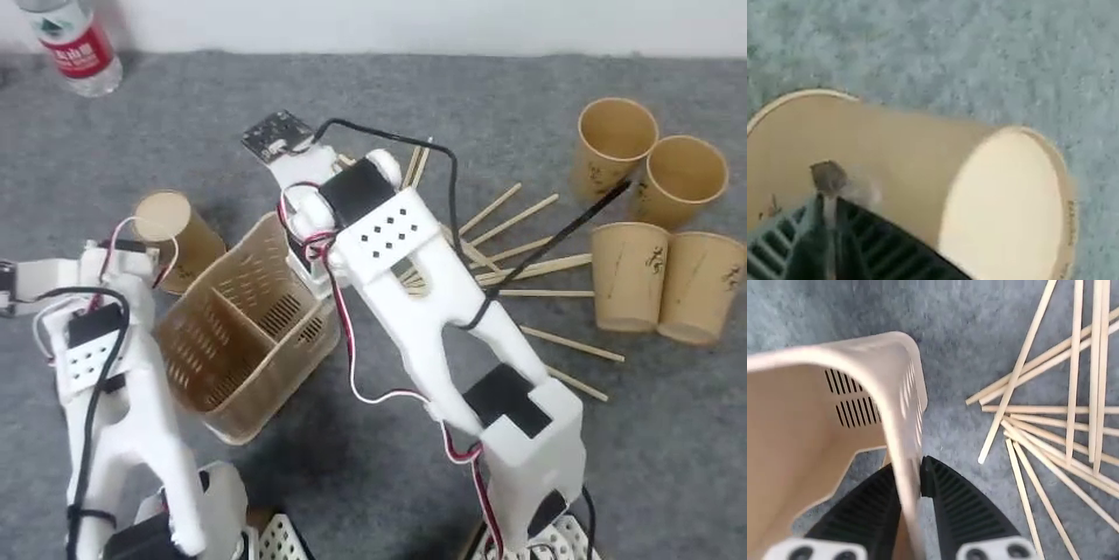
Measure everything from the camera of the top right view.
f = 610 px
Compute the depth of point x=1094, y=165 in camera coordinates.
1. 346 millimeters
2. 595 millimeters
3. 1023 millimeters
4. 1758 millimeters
1.
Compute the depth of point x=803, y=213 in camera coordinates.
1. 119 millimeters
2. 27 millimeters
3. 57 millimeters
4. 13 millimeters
1.
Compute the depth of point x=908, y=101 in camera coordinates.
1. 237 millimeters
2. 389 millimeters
1.
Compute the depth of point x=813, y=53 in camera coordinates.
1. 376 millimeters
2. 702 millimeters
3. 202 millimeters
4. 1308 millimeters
3.
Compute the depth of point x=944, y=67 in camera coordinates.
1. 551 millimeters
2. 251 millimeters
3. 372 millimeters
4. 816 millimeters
2.
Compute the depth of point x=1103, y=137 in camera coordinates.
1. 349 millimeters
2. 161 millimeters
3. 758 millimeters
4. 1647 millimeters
1.
